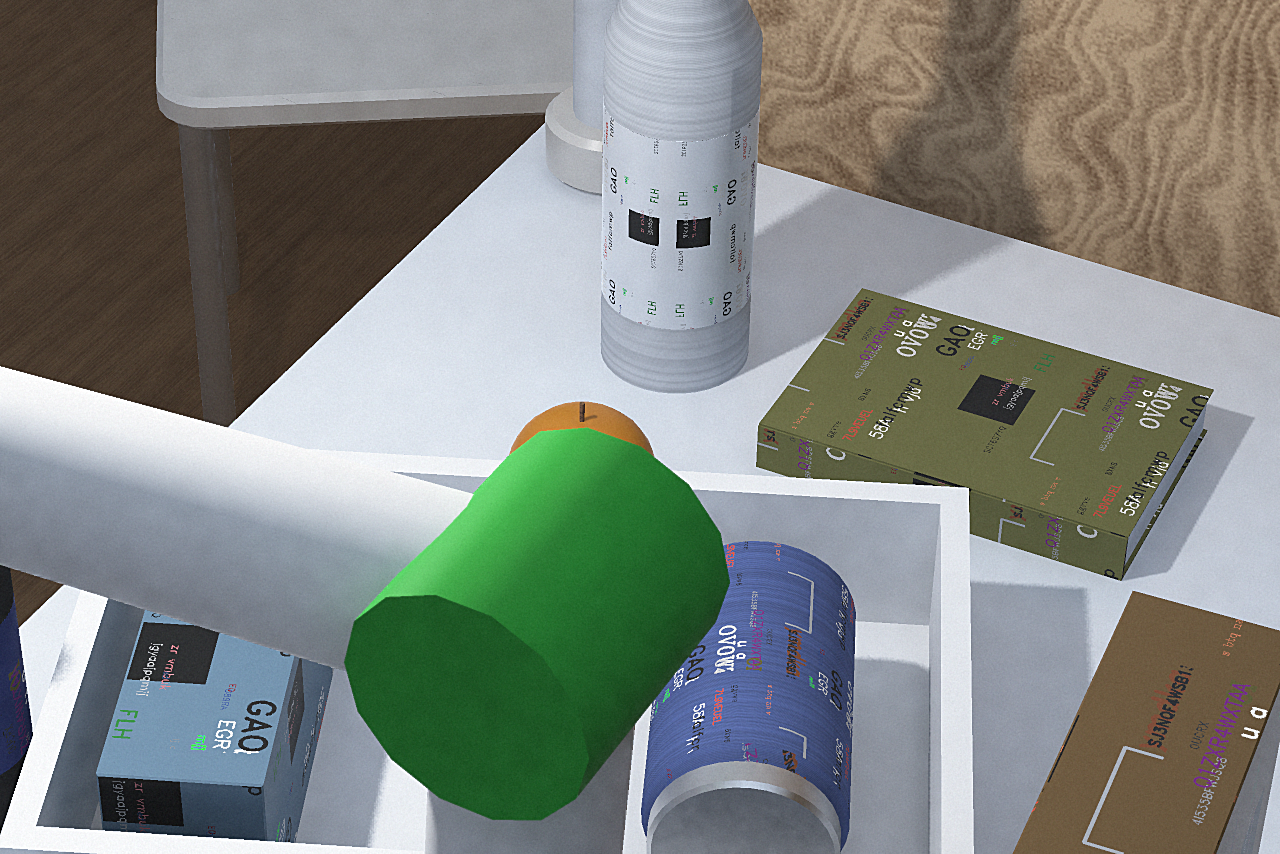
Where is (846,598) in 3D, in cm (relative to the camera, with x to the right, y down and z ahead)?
(9.0, 7.4, 137.0)

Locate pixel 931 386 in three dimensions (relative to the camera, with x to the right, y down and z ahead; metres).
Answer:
(0.144, -0.020, 1.559)

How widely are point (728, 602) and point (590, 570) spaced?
2.429ft

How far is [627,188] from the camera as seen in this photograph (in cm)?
153.0

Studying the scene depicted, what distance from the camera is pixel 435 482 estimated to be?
4.667 ft

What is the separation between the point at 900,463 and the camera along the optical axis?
1.510 metres

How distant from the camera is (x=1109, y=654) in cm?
112.4

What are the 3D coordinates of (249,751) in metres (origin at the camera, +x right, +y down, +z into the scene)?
(-0.155, 0.129, 1.256)

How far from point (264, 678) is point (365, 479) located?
672mm

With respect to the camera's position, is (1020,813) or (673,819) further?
(1020,813)

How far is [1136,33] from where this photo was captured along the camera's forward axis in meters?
1.643

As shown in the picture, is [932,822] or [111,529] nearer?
[111,529]

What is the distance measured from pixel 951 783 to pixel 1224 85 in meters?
0.518

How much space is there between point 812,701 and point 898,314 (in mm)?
358

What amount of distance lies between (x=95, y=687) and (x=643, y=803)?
0.786 ft

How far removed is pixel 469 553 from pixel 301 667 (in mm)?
739

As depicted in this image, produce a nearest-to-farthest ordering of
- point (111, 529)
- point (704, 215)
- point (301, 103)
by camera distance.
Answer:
1. point (111, 529)
2. point (704, 215)
3. point (301, 103)

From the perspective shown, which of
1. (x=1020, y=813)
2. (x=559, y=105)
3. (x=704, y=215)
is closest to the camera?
(x=1020, y=813)

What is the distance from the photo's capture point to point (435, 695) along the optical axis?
602 mm

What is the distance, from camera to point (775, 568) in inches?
53.21

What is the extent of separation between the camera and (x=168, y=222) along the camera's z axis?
10.471 ft

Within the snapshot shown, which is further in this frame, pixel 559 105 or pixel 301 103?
pixel 301 103

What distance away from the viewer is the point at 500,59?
8.425 feet
